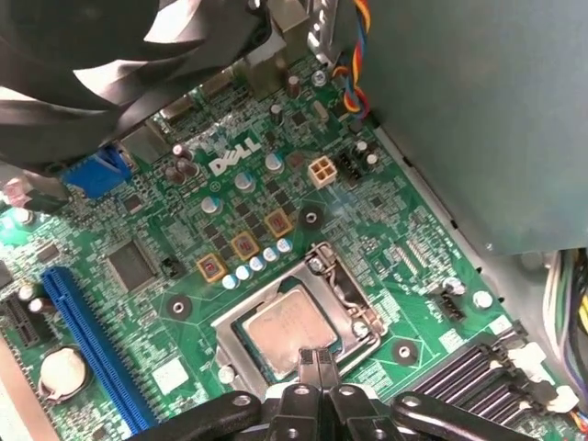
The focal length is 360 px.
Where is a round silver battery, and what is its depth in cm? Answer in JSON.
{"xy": [63, 370], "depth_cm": 16.0}
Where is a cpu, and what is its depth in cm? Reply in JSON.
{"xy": [292, 329], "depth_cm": 16.2}
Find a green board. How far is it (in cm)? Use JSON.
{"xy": [185, 277], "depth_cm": 17.1}
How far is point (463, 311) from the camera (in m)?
0.168
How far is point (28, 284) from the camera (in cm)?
16.1
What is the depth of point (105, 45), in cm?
9.2
